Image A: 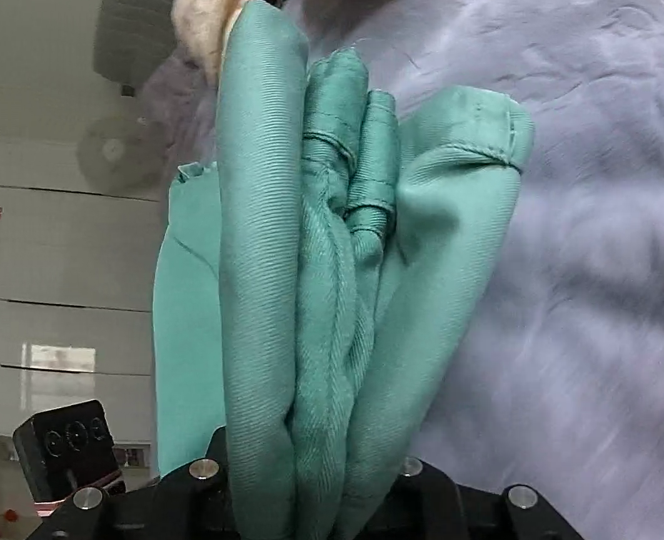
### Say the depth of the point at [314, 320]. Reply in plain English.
The image puts the point at [314, 320] at a depth of 76 mm.

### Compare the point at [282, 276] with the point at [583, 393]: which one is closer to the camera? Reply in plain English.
Comparing how far the point at [282, 276] and the point at [583, 393] are from the camera, the nearer is the point at [282, 276].

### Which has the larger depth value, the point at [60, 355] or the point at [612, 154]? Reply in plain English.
Of the point at [60, 355] and the point at [612, 154], the more remote from the camera is the point at [60, 355].

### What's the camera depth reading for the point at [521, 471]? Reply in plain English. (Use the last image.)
The distance from the camera to the point at [521, 471] is 127 mm.

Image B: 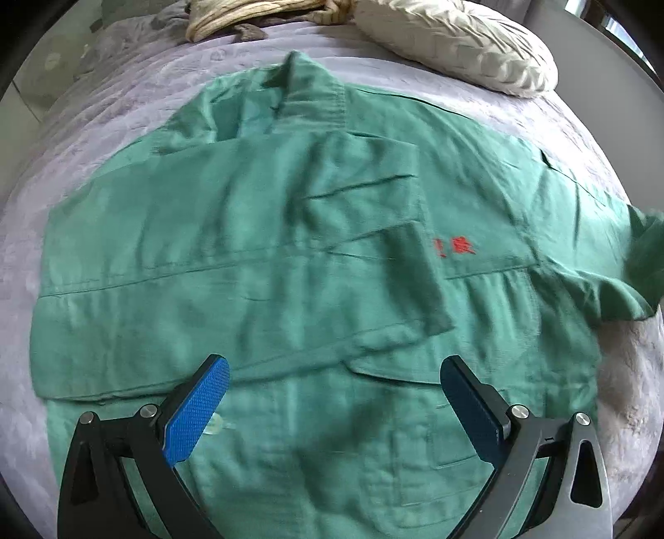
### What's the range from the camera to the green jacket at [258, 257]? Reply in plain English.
Looking through the camera, the green jacket at [258, 257] is about 149 mm away.

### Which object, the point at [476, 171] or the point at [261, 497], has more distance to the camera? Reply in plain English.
Depth comparison of the point at [476, 171] and the point at [261, 497]: the farther is the point at [476, 171].

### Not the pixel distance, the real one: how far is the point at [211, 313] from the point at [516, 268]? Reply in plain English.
The direct distance between the point at [211, 313] and the point at [516, 268] works out to 204 mm.

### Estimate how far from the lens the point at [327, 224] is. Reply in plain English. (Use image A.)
In camera coordinates, the point at [327, 224] has a depth of 84 mm.

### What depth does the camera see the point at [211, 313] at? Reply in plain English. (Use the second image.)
Relative to the camera, the point at [211, 313] sits at a depth of 137 mm.

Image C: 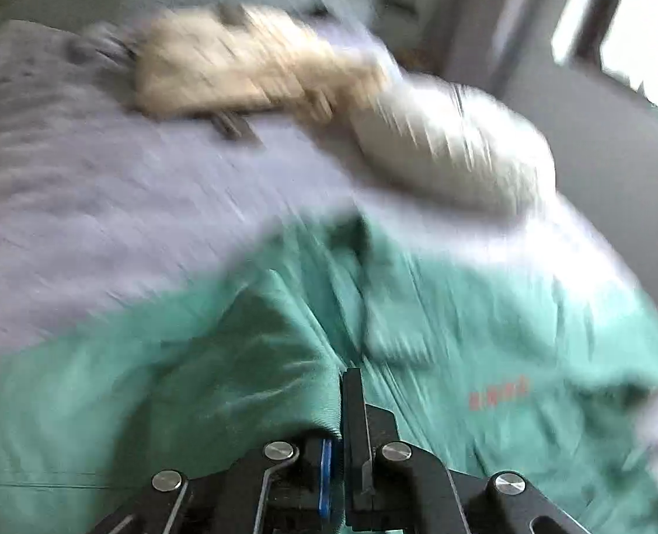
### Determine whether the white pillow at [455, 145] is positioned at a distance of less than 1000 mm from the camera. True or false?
true

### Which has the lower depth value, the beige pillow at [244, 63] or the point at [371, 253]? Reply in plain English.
Looking at the beige pillow at [244, 63] and the point at [371, 253], what sits nearer the lens is the point at [371, 253].

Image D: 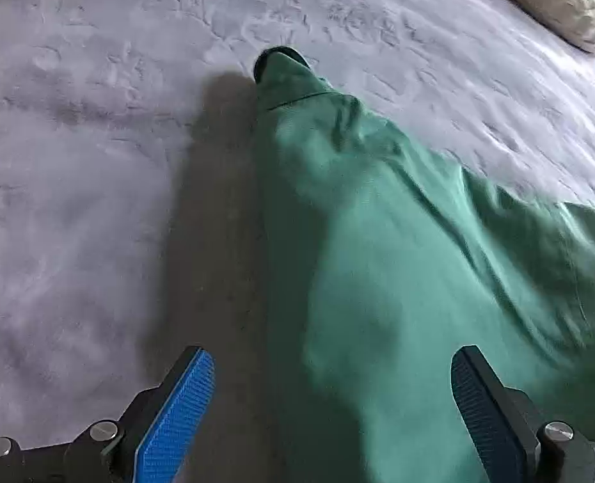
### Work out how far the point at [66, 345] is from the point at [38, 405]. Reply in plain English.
The distance from the point at [66, 345] to the point at [38, 405] is 35 mm.

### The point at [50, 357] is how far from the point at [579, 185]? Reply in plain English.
Taking depth into account, the point at [579, 185] and the point at [50, 357] are 459 mm apart.

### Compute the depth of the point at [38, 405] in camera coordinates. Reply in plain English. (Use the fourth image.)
The range from the camera to the point at [38, 405] is 149 mm.

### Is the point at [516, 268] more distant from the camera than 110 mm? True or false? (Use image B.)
true

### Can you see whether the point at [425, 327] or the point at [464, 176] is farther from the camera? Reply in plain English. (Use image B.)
Depth comparison of the point at [425, 327] and the point at [464, 176]: the farther is the point at [464, 176].

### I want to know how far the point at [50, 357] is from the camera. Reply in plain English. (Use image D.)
From the lens, the point at [50, 357] is about 161 mm away.

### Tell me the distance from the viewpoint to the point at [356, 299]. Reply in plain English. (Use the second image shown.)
The point at [356, 299] has a depth from the camera of 143 mm.

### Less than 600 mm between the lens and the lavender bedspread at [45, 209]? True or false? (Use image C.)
true

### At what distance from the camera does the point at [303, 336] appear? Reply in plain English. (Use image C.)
Along the camera's viewing axis, the point at [303, 336] is 163 mm out.

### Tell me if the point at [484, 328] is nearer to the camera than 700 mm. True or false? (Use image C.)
true

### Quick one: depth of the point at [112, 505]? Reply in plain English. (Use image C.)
Measured from the camera, the point at [112, 505] is 151 mm away.

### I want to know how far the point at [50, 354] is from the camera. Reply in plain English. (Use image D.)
By my estimate, the point at [50, 354] is 162 mm from the camera.

